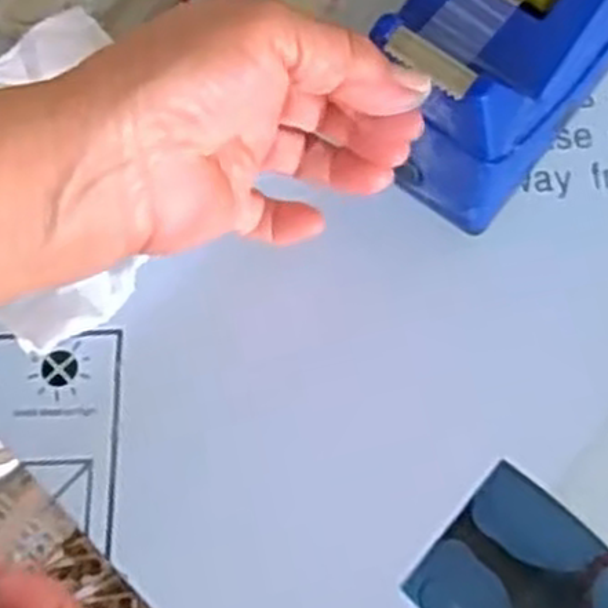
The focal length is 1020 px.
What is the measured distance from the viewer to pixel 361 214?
0.411m

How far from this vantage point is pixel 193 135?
285mm

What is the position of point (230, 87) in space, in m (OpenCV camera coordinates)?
(-0.021, -0.061, 0.284)

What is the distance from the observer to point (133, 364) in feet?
1.332

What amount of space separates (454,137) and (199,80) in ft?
0.342

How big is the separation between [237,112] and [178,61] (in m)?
0.026

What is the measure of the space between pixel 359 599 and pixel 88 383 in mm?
129

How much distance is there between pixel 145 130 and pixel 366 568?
0.185 metres

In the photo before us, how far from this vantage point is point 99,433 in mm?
399

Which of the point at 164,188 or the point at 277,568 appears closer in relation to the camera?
the point at 164,188

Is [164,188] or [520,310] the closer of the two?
[164,188]

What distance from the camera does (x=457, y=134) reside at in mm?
342

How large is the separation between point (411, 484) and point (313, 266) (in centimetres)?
9.2

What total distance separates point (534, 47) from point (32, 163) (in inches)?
7.25

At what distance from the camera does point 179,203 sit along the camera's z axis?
29.6 centimetres

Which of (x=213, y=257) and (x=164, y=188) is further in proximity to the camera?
(x=213, y=257)

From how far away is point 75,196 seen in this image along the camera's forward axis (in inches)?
10.90

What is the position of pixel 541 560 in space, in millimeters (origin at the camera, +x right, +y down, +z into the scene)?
(84, 90, 375)

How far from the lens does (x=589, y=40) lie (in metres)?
0.353

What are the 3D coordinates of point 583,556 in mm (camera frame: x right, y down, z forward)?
(100, 88, 374)

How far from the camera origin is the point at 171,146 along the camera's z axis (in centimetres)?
28.5
